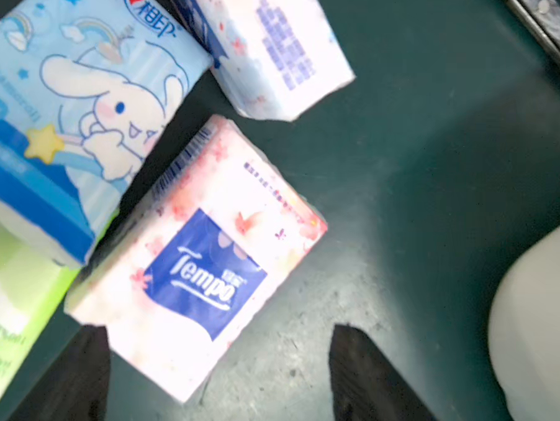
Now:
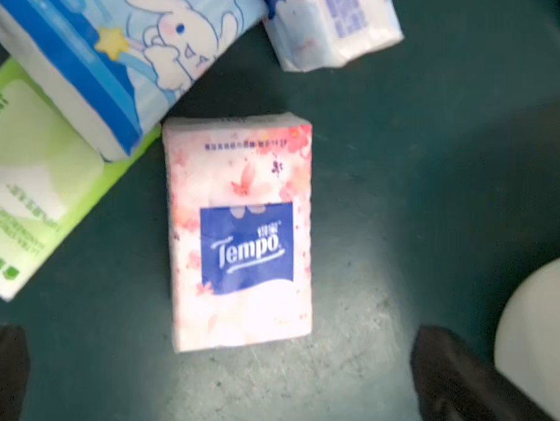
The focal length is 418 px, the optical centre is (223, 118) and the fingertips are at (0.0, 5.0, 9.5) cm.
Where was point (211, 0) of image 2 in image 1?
[149, 66]
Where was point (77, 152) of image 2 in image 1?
[28, 256]
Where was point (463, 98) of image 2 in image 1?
[421, 106]
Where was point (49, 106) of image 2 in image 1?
out of view
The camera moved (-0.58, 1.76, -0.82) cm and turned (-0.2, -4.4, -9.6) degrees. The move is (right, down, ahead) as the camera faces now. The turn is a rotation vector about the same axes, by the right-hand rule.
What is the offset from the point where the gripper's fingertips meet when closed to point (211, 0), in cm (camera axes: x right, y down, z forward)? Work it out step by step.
In image 1: (149, 66)
Lens distortion: small
Without the rotation = (149, 66) rotated by (0.2, 4.4, 9.6) degrees = (191, 56)
Parallax in y = 56 - 0 = 56 px
Pixels from centre = 56 - 118 = -62 px
Depth = (focal length * move down - pixels from centre * move ahead) / parallax = (418 * 1.76 - (-62) * (-0.82)) / 56 = (735.68 - 50.84) / 56 = 684.84 / 56 = 12.2 cm
Right of the camera ≈ -0.3 cm
Down from the camera ≈ -3.2 cm
Offset = (right, down, depth) - fingertips = (-0.3, -3.2, 12.2) - (0.0, 5.0, 9.5) = (-0.3, -8.2, 2.7) cm
Between the fingers? no
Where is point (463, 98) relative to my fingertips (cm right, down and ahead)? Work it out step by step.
In image 1: (421, 106)
Lens distortion: small
Without the rotation = (421, 106) rotated by (0.2, 4.4, 9.6) degrees = (461, 141)
Parallax in y = 141 - 98 = 43 px
Pixels from centre = 141 - 118 = 23 px
Depth = (focal length * move down - pixels from centre * move ahead) / parallax = (418 * 1.76 - 23 * (-0.82)) / 43 = (735.68 - (-18.86)) / 43 = 754.54 / 43 = 17.5 cm
Right of the camera = (x - centre x) * depth / focal length = (463 - 223) * 17.5 / 418 = 10.0 cm
Down from the camera = (y - centre y) * depth / focal length = (98 - 118) * 17.5 / 418 = -0.8 cm
Offset = (right, down, depth) - fingertips = (10.0, -0.8, 17.5) - (0.0, 5.0, 9.5) = (10.0, -5.8, 8.0) cm
Between the fingers? no
